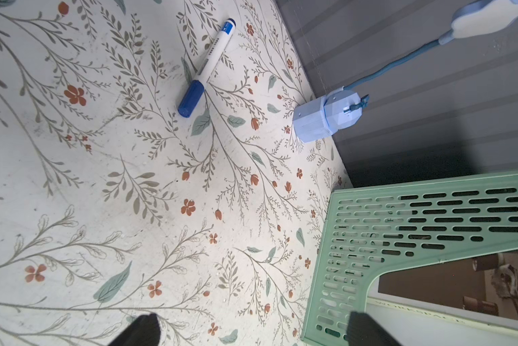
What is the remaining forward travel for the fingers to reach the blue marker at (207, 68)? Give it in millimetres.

221 mm more.

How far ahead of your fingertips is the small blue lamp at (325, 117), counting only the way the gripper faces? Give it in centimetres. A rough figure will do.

30 cm in the pointing direction.

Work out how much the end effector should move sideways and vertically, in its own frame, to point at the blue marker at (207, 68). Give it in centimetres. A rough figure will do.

The in-plane displacement from the gripper axis to the blue marker at (207, 68) amounts to 5 cm to the left and 9 cm up.

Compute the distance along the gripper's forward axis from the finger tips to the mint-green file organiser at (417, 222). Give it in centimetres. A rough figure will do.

21 cm in the pointing direction.

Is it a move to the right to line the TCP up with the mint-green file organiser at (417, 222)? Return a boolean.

True

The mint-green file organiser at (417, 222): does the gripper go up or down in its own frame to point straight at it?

For pointing at the mint-green file organiser at (417, 222), the required vertical shift in the gripper frame is down.

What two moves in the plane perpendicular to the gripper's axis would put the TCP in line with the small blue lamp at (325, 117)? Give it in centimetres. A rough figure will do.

To line the gripper up with the small blue lamp at (325, 117) in its own frame, it should move 12 cm to the right and 3 cm up.

